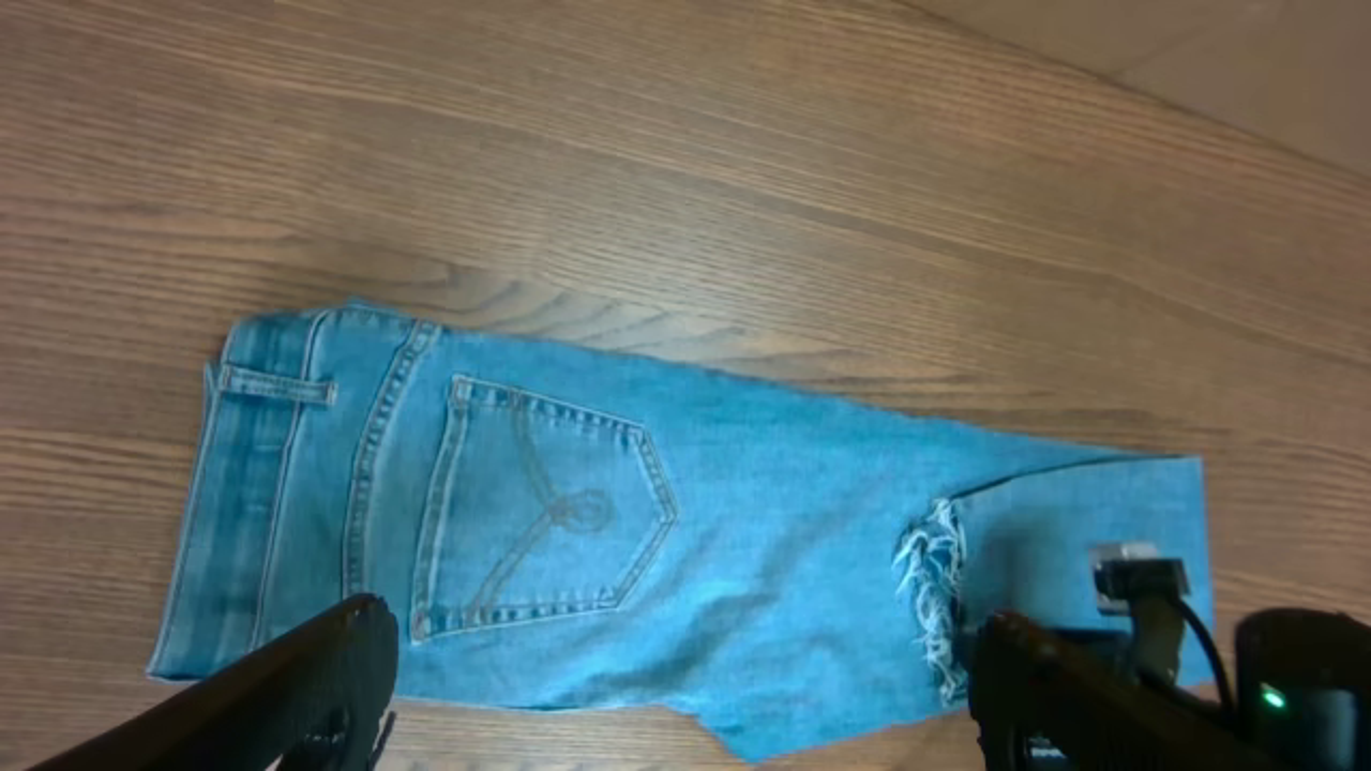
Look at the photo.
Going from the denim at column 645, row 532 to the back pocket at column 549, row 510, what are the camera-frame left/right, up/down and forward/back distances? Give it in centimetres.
5.7 to the left, 1.6 up and 1.7 back
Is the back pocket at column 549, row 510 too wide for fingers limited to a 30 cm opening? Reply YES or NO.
NO
